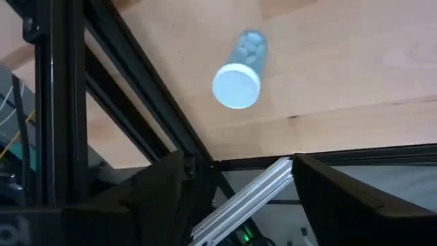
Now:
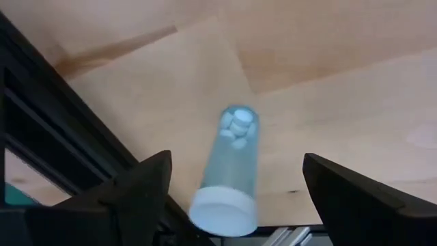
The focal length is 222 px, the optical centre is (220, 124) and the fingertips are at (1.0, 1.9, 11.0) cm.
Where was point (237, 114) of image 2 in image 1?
[249, 35]
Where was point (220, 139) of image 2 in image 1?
[237, 54]
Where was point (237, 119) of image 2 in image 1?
[250, 39]
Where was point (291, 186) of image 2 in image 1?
[292, 110]
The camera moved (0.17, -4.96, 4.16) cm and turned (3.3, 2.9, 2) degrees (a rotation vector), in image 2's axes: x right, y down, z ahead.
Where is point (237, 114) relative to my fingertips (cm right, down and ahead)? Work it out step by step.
In image 1: (249, 35)
Lens distortion: small
Corrected for the turn = (249, 35) rotated by (-3.3, -2.9, -2) degrees = (234, 49)
Shift in y = 49 − 114 = -65 px
Pixels from centre = 49 − 124 = -75 px
Depth = (focal length × move down − pixels from centre × move ahead) ÷ shift = (222 × (-4.96) − (-75) × 4.16) ÷ (-65) = (-1101.12 − (-312)) ÷ (-65) = -789.12 ÷ (-65) = 12.1 cm
Right of the camera = (x − centre x) × depth ÷ focal length = (237 − 220) × 12.1 ÷ 222 = 0.9 cm
Down from the camera = (y − centre y) × depth ÷ focal length = (114 − 124) × 12.1 ÷ 222 = -0.5 cm
From the fingertips = (right, down, depth) − fingertips = (0.9, -0.5, 12.1) − (1.0, 1.9, 11.0) = (-0.1, -2.4, 1.1) cm
Would the fingertips close on that exact spot? no
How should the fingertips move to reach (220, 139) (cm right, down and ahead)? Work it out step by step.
In image 1: (237, 54)
Lens distortion: small
Corrected for the turn = (237, 54) rotated by (-3.3, -2.9, -2) degrees = (223, 68)
Shift in y = 68 − 139 = -71 px
Pixels from centre = 68 − 124 = -56 px
Depth = (focal length × move down − pixels from centre × move ahead) ÷ shift = (222 × (-4.96) − (-56) × 4.16) ÷ (-71) = (-1101.12 − (-232.96)) ÷ (-71) = -868.16 ÷ (-71) = 12.2 cm
Right of the camera = (x − centre x) × depth ÷ focal length = (220 − 220) × 12.2 ÷ 222 = 0.0 cm
Down from the camera = (y − centre y) × depth ÷ focal length = (139 − 124) × 12.2 ÷ 222 = 0.8 cm
From the fingertips = (right, down, depth) − fingertips = (0.0, 0.8, 12.2) − (1.0, 1.9, 11.0) = (-1.0, -1.1, 1.2) cm
Would the fingertips close on that exact spot? no
